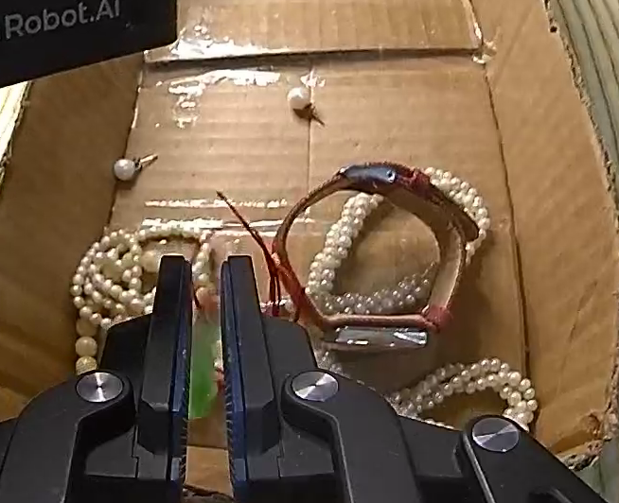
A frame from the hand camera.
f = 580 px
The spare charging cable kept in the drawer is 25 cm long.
Point <265, 415> and point <63, 343>: which is further from the camera?
Answer: Of point <265, 415> and point <63, 343>, the camera is farther from point <63, 343>.
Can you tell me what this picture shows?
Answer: A black two-fingered gripper reaches into an open cardboard box holding strings of pearl-like beads, two stud-like pieces with white beads, a reddish-brown band and a green item.
If I drew a straight line from point <265, 415> to the point located at <393, 251>, how long would it be, in metres?
Answer: The real-world distance between point <265, 415> and the point located at <393, 251> is approximately 0.128 m.
The point located at <393, 251> nearer to the lens than point <388, 88>?
Answer: Yes
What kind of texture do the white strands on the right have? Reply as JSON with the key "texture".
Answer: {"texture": "beaded, made of many small round pearl-like beads"}
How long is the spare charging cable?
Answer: 25 cm
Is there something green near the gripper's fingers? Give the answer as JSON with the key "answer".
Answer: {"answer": "yes"}
